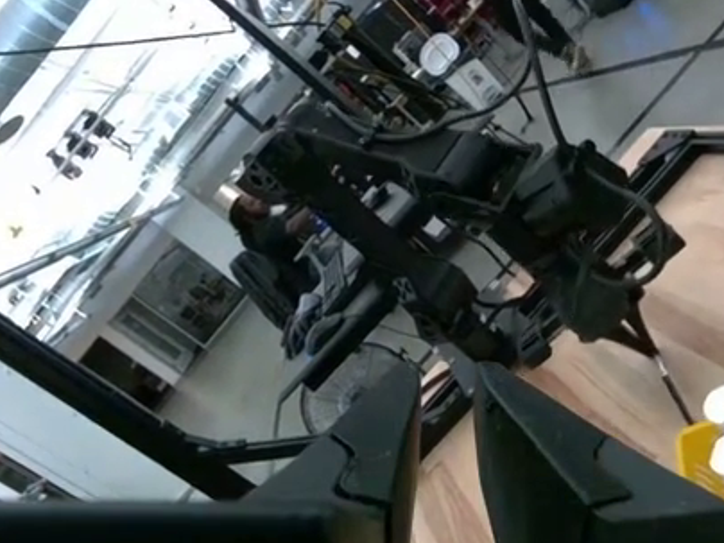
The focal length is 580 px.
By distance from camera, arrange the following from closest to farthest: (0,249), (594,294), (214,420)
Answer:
(594,294), (0,249), (214,420)

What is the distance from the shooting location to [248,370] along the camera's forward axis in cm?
496.5

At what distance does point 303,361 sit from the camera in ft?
4.38

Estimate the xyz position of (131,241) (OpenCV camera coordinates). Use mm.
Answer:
(-1901, -249, 4916)

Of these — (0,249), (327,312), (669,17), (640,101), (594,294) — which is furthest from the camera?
(0,249)

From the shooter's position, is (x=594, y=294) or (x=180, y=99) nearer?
(x=594, y=294)

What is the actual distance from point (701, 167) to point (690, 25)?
3114mm

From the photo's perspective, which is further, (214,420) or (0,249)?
(214,420)

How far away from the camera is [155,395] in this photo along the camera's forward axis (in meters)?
4.97

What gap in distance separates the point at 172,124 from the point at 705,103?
3.89m

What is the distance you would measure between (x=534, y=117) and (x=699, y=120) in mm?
1878

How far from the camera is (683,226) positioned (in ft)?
2.11

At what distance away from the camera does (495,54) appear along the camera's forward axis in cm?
567.7

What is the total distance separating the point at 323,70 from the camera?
129.7cm

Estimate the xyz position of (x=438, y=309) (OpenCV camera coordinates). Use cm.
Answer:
(9.3, 4.6, 70.2)

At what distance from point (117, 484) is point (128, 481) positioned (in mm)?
69

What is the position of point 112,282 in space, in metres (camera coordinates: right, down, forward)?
(-2.054, 0.092, 4.887)

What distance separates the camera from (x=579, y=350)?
65.0 cm

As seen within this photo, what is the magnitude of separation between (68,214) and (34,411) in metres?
1.48

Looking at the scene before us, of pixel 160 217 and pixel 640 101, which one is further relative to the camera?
pixel 160 217

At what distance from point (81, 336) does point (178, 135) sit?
1819 mm

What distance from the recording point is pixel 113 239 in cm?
486.9

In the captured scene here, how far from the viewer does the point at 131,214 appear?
16.052ft
